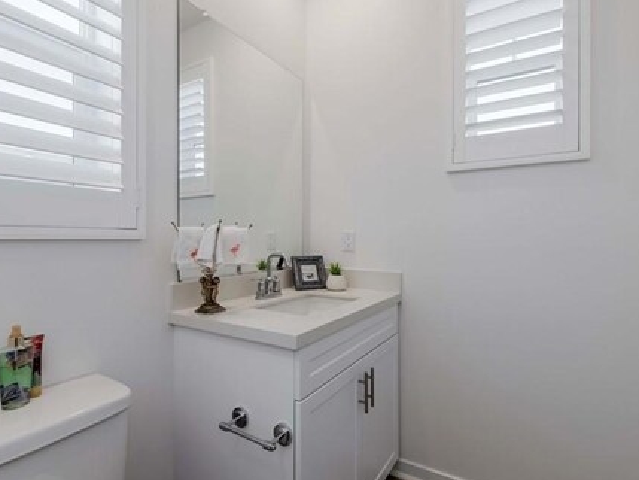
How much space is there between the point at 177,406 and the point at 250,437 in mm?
403

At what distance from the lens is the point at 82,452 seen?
88cm

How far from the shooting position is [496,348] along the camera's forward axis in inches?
57.7

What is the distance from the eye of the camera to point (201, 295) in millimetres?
1378

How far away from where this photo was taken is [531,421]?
1401 mm

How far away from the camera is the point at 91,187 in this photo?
108cm

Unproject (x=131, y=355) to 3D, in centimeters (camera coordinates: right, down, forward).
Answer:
(-60, 37, 120)

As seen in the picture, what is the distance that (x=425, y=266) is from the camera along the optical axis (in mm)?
1626

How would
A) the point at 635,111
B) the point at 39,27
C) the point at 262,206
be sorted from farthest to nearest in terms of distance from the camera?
the point at 262,206, the point at 635,111, the point at 39,27

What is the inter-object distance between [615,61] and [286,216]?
149 centimetres

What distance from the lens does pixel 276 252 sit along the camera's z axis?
181 centimetres

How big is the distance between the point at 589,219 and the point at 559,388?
0.66 meters

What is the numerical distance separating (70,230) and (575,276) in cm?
169

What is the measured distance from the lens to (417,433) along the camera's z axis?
5.48 ft

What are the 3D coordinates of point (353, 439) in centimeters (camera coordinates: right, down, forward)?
(13, 73, 132)

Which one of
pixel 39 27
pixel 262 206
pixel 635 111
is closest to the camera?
pixel 39 27

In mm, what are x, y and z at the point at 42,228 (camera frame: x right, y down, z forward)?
(-717, -31, 975)

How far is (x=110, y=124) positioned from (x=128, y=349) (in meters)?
0.71

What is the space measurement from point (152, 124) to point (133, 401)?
0.92 metres

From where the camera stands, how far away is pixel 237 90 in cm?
159

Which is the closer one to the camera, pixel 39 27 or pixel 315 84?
pixel 39 27

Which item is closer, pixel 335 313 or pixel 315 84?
pixel 335 313

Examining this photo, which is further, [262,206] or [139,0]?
[262,206]
